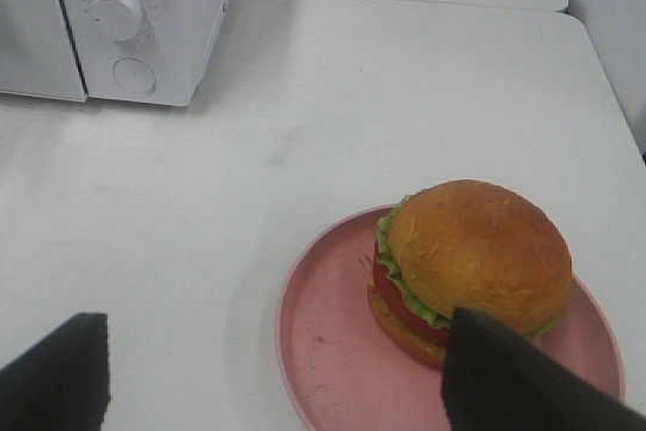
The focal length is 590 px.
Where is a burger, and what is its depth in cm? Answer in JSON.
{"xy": [475, 259], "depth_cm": 32.3}
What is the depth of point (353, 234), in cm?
43.2
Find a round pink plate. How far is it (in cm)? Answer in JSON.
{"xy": [348, 400], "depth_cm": 36.7}
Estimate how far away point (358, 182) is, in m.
0.493
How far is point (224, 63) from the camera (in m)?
0.598
